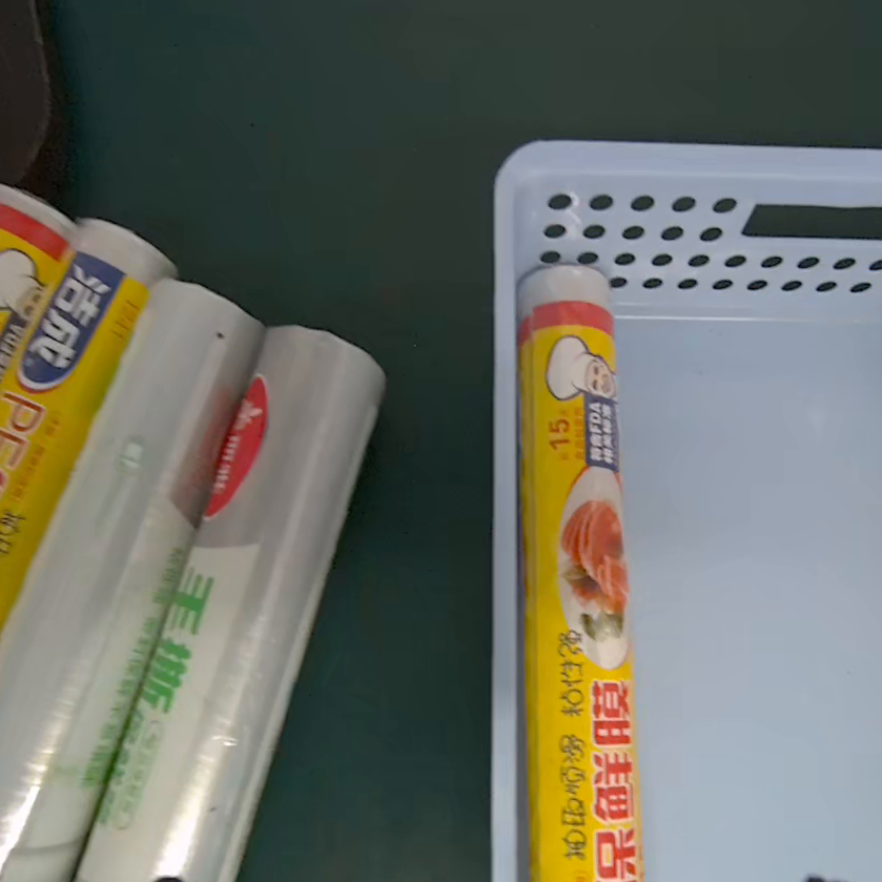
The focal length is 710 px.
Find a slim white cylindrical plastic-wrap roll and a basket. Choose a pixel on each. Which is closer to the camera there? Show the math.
Slim white cylindrical plastic-wrap roll: at (196, 751), depth ≈ 22.6 cm
Basket: at (771, 257), depth ≈ 27.9 cm
Compare the depths: 22.6 < 27.9
Closer to the camera: slim white cylindrical plastic-wrap roll
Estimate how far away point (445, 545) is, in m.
0.291
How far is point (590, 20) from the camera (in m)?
0.351
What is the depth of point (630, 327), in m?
0.313
